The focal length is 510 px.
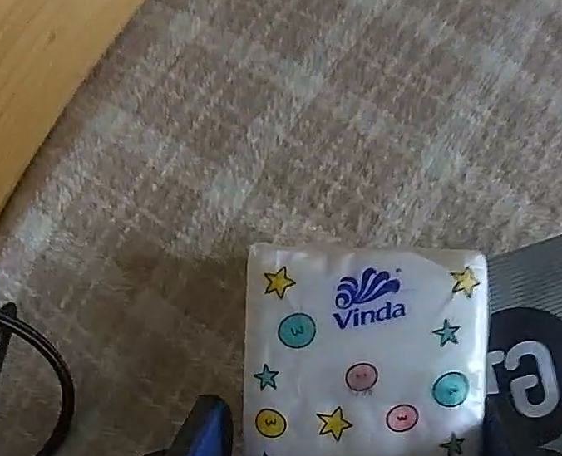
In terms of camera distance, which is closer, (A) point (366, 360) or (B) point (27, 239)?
(A) point (366, 360)

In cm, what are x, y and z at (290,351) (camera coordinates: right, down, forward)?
(0.2, 2.5, 10.3)

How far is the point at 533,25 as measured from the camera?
0.128 metres

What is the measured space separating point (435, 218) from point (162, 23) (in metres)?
0.096

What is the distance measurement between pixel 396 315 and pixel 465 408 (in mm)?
25

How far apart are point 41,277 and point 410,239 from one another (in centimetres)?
9.6

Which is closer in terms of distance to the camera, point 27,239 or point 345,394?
point 345,394

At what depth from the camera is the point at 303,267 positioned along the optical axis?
4.15 inches

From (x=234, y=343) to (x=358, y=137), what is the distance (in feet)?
0.193

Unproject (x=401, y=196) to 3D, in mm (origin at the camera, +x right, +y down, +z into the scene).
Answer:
(29, -8, 120)

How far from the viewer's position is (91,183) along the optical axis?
0.131 metres

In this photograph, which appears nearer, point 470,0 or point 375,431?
point 375,431

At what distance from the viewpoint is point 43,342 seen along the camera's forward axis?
0.124 m

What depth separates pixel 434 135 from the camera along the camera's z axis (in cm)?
12.3

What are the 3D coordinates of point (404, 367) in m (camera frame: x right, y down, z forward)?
(0.025, 0.028, 0.098)

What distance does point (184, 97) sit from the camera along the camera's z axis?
13.3 cm

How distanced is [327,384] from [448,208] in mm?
51

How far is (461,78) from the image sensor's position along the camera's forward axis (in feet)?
0.412

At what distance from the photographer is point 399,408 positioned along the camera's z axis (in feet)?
0.320

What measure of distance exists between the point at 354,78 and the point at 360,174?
2.7cm

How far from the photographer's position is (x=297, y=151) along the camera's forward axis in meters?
0.126
